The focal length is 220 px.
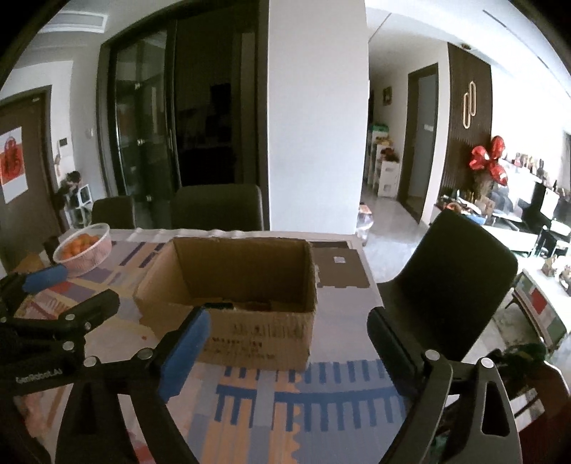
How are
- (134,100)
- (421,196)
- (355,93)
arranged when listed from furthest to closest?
(421,196) > (134,100) > (355,93)

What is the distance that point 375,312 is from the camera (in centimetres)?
10.2

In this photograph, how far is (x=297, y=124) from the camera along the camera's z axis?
3.844ft

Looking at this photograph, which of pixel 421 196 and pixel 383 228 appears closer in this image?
pixel 383 228

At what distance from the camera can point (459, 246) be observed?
0.518 metres

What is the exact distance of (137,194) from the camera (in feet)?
5.373

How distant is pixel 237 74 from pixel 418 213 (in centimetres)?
271.5

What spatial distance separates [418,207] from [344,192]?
2.045 meters

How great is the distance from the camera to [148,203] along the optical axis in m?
1.680

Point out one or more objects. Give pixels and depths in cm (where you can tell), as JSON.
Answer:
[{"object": "dark green packet", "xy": [221, 305]}, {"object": "black chair", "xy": [457, 271], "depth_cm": 50.7}, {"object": "open cardboard box", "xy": [250, 264], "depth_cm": 36.3}]

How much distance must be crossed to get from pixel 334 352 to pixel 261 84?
1361mm

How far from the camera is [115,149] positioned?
1.378 metres

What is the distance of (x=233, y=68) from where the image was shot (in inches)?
45.69

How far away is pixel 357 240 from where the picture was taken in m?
0.651

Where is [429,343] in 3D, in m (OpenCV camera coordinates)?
(0.439, 0.308, 0.533)

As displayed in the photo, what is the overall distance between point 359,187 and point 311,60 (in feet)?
2.892

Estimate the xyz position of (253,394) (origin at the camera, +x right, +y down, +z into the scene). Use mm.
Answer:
(-51, 218, 263)

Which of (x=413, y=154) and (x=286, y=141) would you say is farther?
(x=413, y=154)
